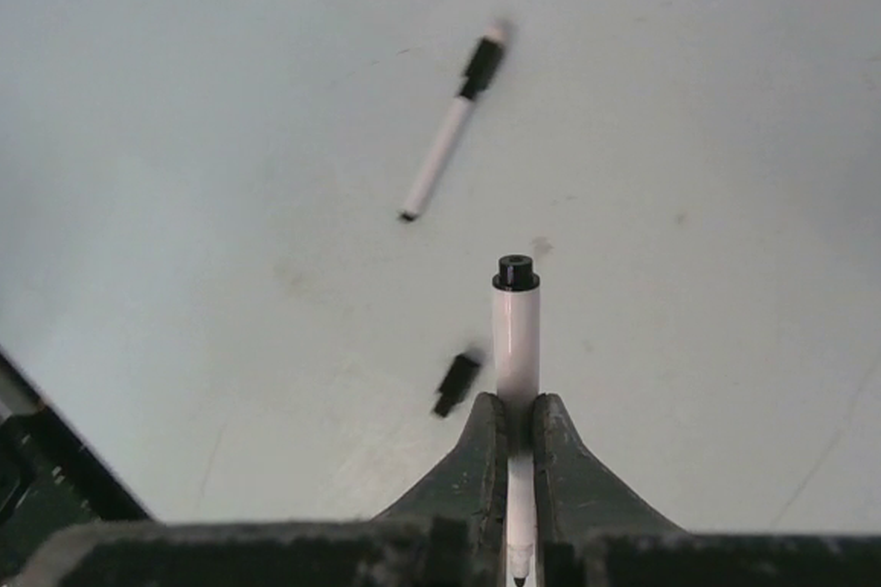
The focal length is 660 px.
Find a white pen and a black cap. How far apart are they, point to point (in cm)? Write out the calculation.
White pen: at (490, 49), depth ≈ 34.1 cm
Black cap: at (517, 281), depth ≈ 13.0 cm
Difference in the image plane ≈ 13.7 cm
Depth difference = 34.1 - 13.0 = 21.1 cm
Total distance = √(difference in the image plane² + depth difference²) = √(13.7² + 21.1²) = 25.2 cm
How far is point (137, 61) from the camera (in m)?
0.41
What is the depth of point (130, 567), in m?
0.03
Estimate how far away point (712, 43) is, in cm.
32.3
